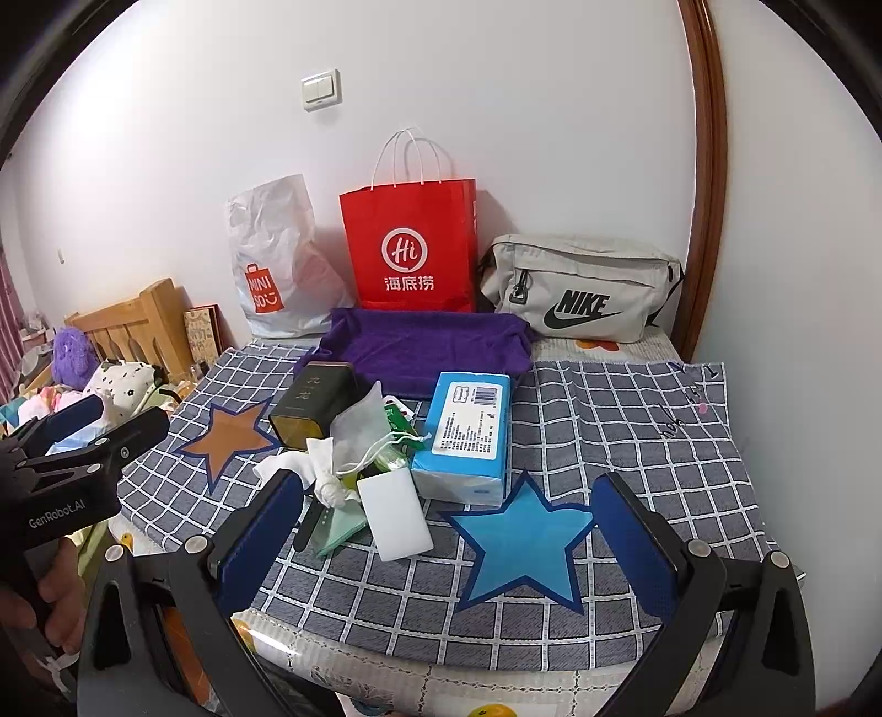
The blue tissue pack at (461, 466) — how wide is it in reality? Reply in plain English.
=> The blue tissue pack at (461, 466): about 0.078 metres.
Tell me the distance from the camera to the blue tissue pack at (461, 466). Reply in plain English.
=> About 0.316 metres.
